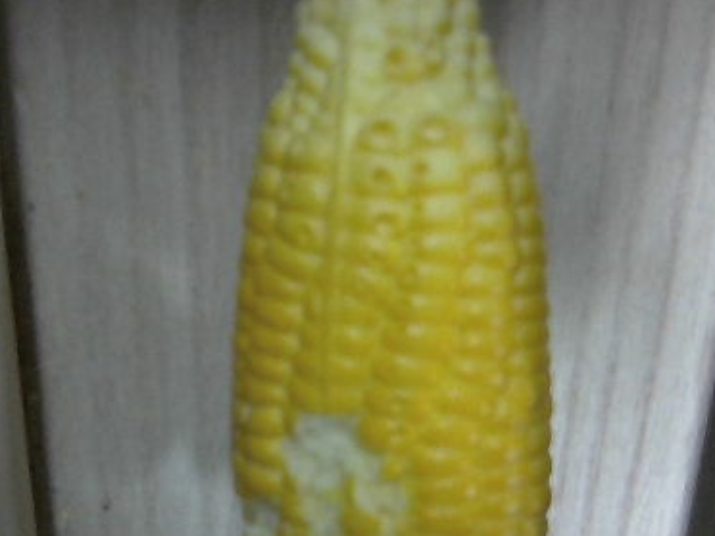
Prompt: Estimate the distance that separates pixel [183, 106] and pixel [298, 104]. Use cm. Just the number.
Response: 4.6

Prompt: What is the distance between the camera and pixel [18, 412] (cm)? Just the number.
Response: 15.1

Prompt: I want to know how far pixel [79, 535] is from the camera. Use cm. Just the number.
Response: 16.8

Prompt: As seen in the photo, which lies farther from the camera: pixel [298, 104] or pixel [54, 431]?
Response: pixel [54, 431]

Prompt: Camera-to-pixel [95, 52] range (cm)? Just the number.
Response: 14.6

Prompt: Tell me: pixel [554, 375] or pixel [183, 106], which is nearer the camera?
Response: pixel [183, 106]

Prompt: How much distance lies between pixel [54, 431] and pixel [18, 412], point to point (cm)? Just the number.
Response: 1.2

Prompt: Not the pixel distance, the real one: how far is pixel [554, 375] from pixel [79, 535] (cm)? Just the number.
Response: 9.7

